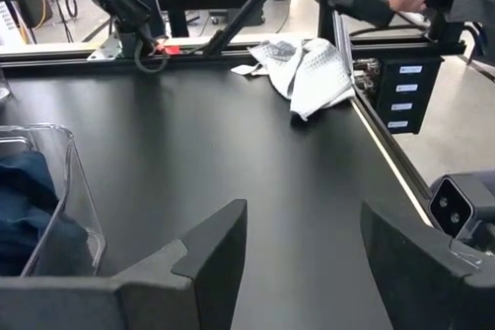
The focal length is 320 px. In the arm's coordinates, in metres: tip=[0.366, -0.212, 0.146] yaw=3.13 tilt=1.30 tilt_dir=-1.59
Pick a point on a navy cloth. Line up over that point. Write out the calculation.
Navy cloth: pixel (7, 195)
Where the gripper would land: below the image
Gap right in the image ≈ -0.188 m
Gap up in the image ≈ 0.078 m
Image right, in the arm's axes = (cos(yaw), sin(yaw)) = (cos(3.13), sin(3.13)) = (-1.000, 0.012)
Image up, in the arm's axes = (-sin(yaw), cos(yaw)) = (-0.012, -1.000)
Move = gap right × image right + gap up × image up = -0.188 × (-1.000, 0.012) + 0.078 × (-0.012, -1.000) = (0.187, -0.080) m
New position = tip + move = (0.366, -0.212) + (0.187, -0.080) = (0.553, -0.292) m
Length of the move = √(0.187² + (-0.080)²) = 0.203 m
Already lined up (within 0.02 m)? 0.203 ≥ 0.02, so no
